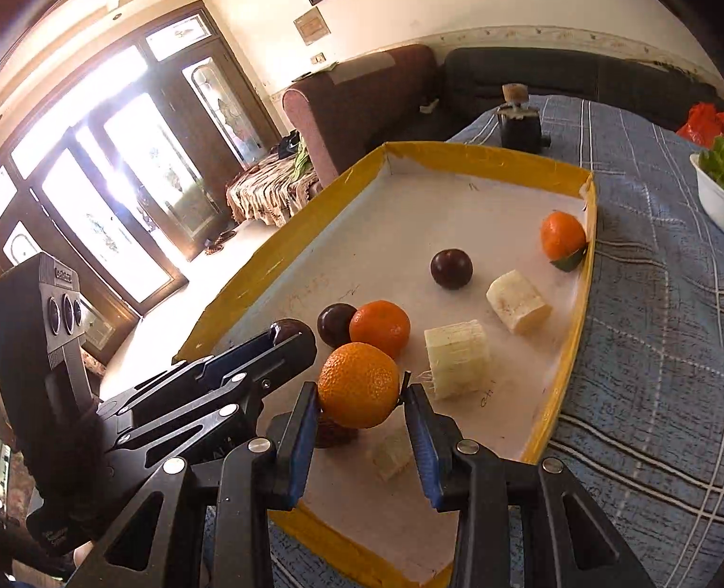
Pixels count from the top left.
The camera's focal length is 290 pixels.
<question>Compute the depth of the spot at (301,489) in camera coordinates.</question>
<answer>The spot at (301,489) sits about 2.7 in away.</answer>
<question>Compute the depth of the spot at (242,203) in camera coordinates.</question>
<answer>The spot at (242,203) sits about 86.0 in away.</answer>
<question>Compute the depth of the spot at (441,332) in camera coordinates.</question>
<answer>The spot at (441,332) sits about 5.6 in away.</answer>
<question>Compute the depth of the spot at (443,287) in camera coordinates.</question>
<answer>The spot at (443,287) sits about 7.7 in away.</answer>
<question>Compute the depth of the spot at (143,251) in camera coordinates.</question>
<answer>The spot at (143,251) sits about 81.3 in away.</answer>
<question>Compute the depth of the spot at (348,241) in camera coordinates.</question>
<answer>The spot at (348,241) sits about 10.6 in away.</answer>
